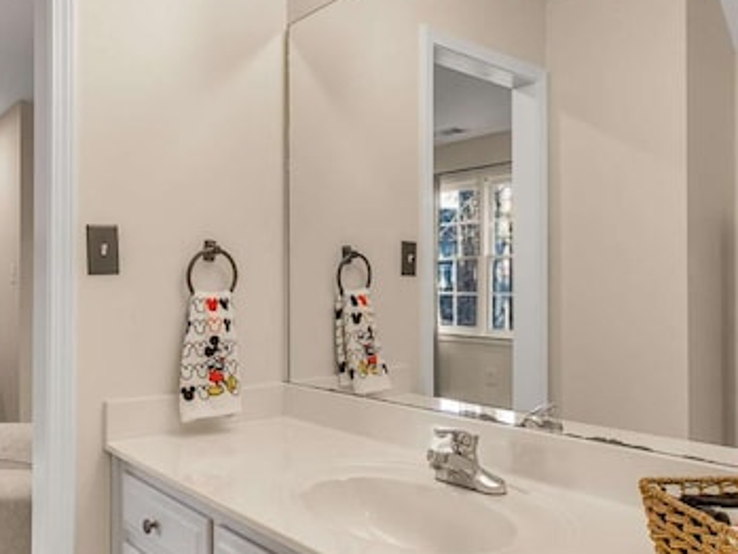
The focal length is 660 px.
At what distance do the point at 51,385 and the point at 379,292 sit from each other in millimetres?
907

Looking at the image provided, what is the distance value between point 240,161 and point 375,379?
0.74 meters

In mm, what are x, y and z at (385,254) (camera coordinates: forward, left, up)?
(1867, -39, 58)

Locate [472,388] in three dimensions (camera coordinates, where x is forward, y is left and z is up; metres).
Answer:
(1.61, -0.24, -0.27)

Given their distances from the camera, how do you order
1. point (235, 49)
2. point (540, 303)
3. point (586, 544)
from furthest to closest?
point (235, 49)
point (540, 303)
point (586, 544)

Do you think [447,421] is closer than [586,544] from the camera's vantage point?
No

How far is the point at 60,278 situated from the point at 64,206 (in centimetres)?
18

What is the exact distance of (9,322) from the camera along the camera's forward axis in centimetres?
470

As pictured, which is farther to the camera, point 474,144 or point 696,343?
point 474,144

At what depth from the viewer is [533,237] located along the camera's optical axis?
149cm

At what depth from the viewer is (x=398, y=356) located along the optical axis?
1.79 metres

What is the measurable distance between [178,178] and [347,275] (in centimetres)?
56

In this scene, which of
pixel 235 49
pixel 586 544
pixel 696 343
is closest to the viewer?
pixel 586 544

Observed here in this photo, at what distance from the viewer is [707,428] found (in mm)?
1227

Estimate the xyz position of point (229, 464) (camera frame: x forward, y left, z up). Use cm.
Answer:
(143, 32, -42)

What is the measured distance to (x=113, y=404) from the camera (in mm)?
1594

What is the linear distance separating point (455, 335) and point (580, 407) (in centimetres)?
37

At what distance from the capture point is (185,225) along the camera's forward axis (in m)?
1.77

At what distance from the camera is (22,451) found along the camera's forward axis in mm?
2372

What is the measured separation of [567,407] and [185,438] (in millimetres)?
935

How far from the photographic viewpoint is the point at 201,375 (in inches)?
67.5

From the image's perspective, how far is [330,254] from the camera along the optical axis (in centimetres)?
196

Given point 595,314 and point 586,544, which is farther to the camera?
point 595,314
